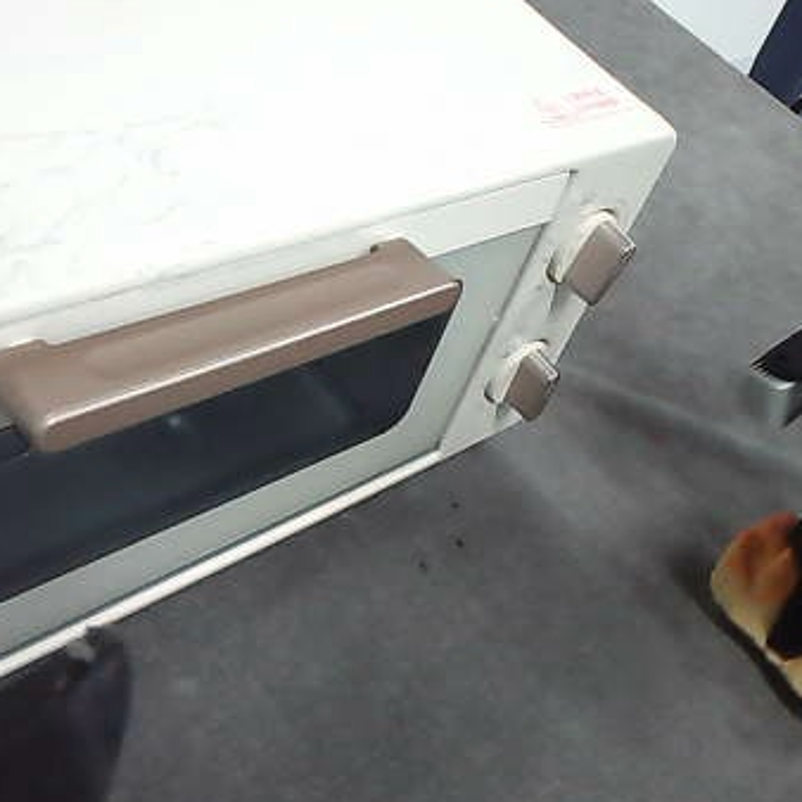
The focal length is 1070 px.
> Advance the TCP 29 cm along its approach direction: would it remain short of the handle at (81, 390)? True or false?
False.
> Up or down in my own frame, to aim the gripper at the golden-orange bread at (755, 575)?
down
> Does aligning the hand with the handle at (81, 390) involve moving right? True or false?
False.
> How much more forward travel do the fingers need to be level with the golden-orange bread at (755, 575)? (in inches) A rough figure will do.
13
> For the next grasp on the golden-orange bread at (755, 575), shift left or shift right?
right
